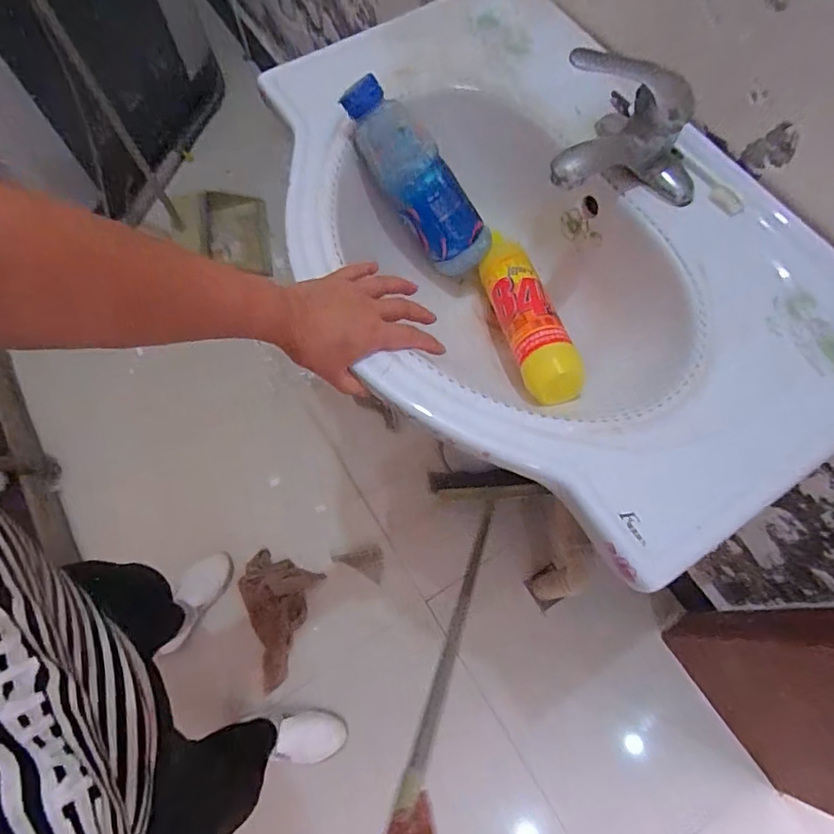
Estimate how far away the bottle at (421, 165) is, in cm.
56.2
